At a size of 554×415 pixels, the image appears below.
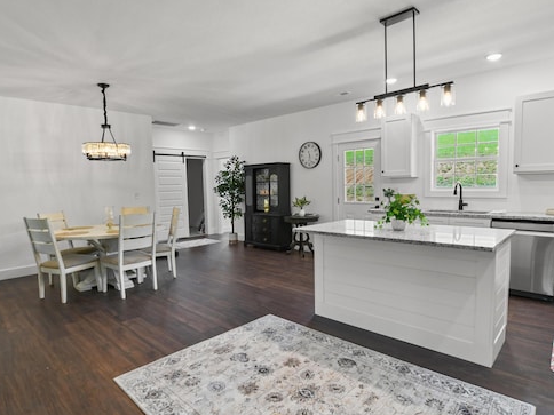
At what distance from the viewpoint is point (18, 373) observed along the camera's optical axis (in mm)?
2359

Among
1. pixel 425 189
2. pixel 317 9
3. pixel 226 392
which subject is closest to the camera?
pixel 226 392

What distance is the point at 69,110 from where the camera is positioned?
17.8 feet

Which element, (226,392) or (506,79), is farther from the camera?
(506,79)

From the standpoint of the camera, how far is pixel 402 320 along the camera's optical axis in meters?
2.62

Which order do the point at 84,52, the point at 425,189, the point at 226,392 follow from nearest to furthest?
the point at 226,392
the point at 84,52
the point at 425,189

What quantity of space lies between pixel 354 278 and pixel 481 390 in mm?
1168

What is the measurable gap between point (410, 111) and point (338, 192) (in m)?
1.81

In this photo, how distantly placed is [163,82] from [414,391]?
4289 millimetres

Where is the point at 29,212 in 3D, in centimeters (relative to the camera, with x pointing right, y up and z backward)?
(-378, -7, -510)

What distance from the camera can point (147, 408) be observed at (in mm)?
1926

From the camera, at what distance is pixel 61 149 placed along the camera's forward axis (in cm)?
538

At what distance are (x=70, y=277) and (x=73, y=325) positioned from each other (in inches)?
81.8

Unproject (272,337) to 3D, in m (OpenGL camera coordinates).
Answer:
(-0.03, -1.10, -2.77)

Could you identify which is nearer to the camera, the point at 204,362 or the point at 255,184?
the point at 204,362

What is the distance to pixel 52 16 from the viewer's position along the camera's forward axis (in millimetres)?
2605

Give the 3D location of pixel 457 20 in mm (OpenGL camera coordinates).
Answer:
(1530, 1588, -2780)

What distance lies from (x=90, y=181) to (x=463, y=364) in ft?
19.2

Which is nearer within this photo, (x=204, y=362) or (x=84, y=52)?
(x=204, y=362)

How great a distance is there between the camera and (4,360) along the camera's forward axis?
254 centimetres

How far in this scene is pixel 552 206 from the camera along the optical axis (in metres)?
3.81

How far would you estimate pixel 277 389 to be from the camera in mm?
2077

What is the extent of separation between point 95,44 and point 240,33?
4.49 ft
